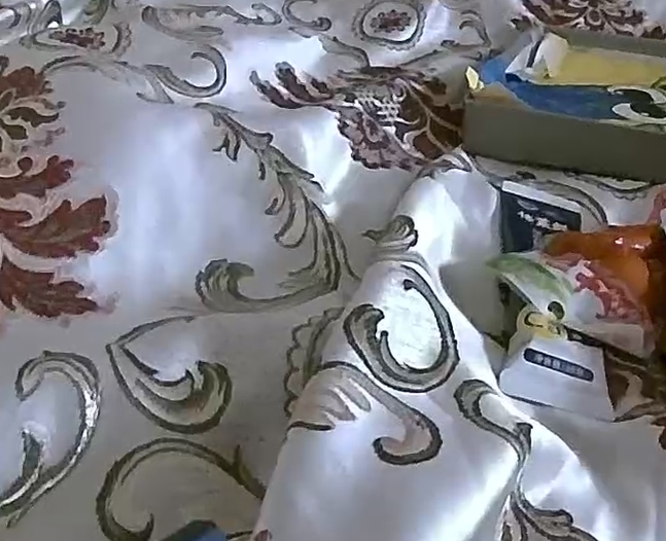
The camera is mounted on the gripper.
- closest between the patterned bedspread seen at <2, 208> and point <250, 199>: the patterned bedspread seen at <2, 208>
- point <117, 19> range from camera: 48.1 cm
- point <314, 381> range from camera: 22.0 cm
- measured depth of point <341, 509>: 17.9 cm
